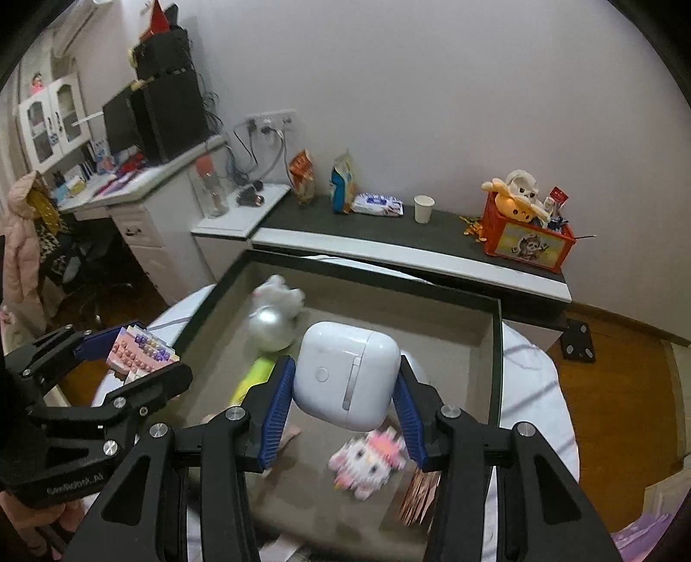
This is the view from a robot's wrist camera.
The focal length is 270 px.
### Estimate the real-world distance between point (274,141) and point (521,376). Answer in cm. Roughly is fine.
Around 113 cm, point to point.

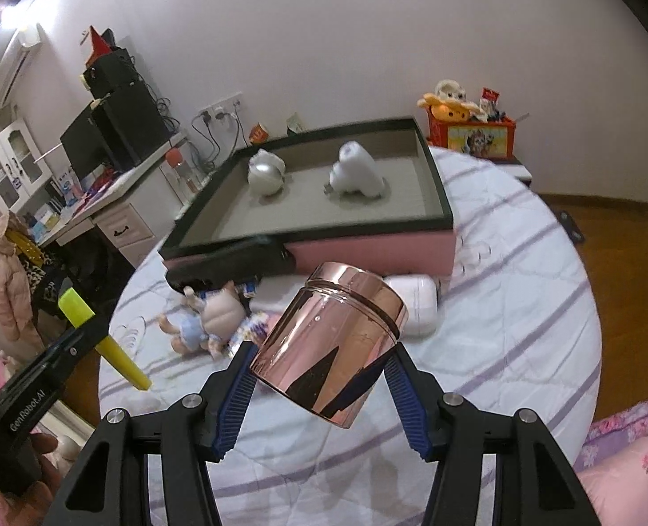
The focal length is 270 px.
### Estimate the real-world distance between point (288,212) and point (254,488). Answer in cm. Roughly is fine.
Around 28 cm, point to point.

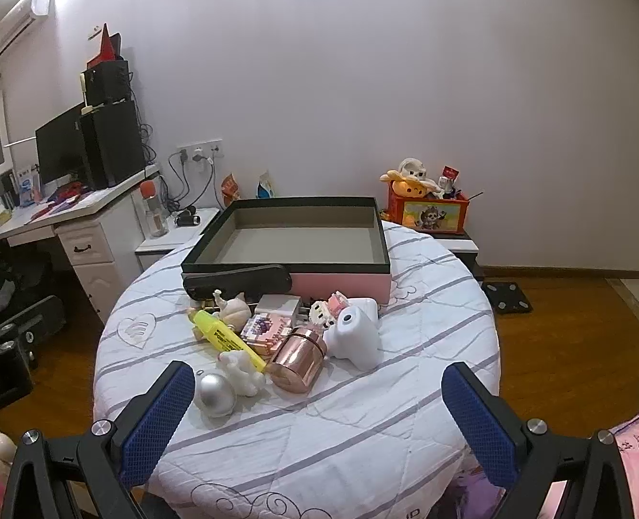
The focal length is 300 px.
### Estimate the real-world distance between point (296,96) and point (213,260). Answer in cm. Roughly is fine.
Around 99 cm, point to point.

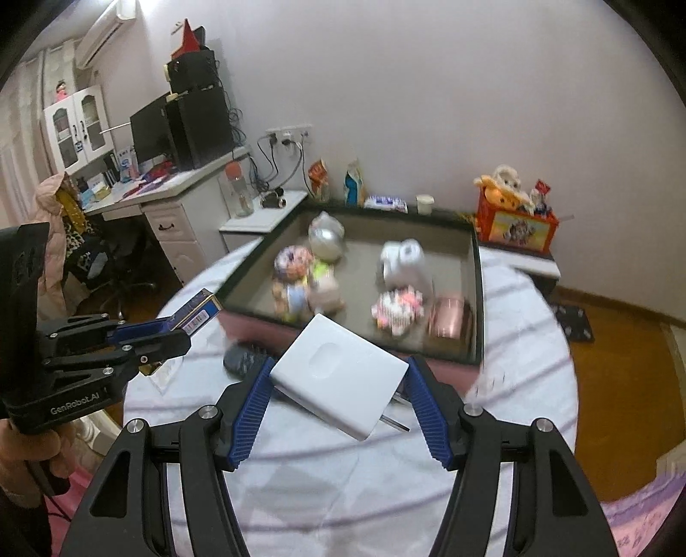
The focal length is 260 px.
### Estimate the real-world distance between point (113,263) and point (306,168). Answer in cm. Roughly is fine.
Around 127 cm, point to point.

